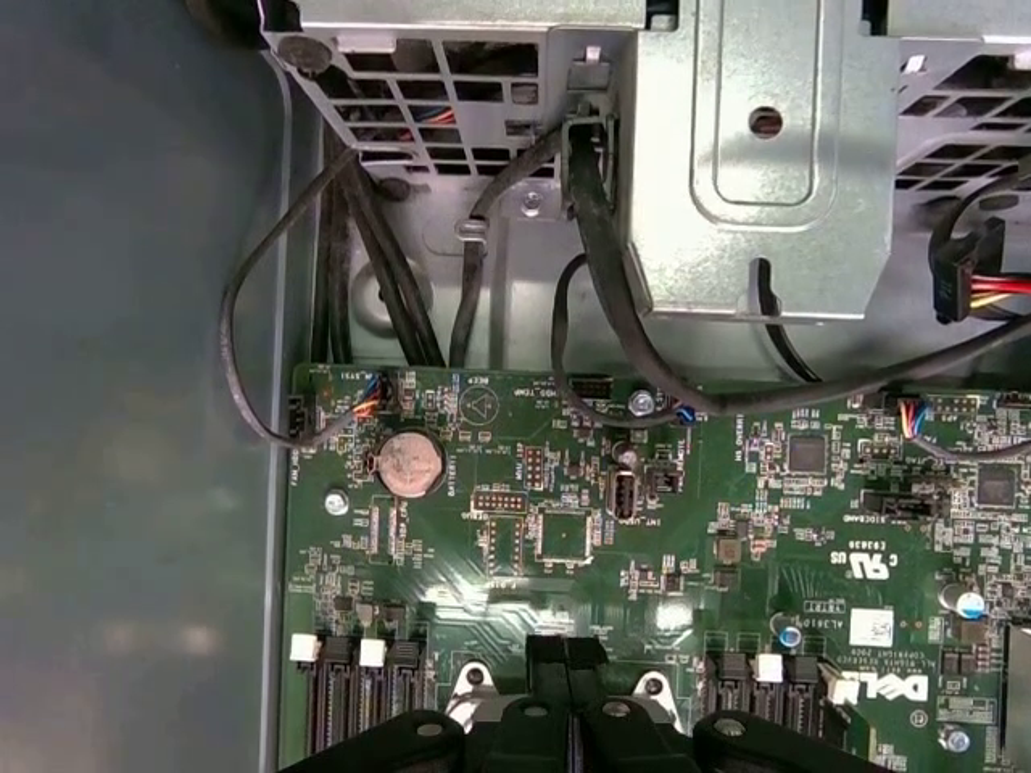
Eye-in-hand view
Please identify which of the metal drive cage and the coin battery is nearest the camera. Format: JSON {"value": "metal drive cage"}
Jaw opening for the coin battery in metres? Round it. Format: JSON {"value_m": 0.02}
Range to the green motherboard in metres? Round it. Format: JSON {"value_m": 0.20}
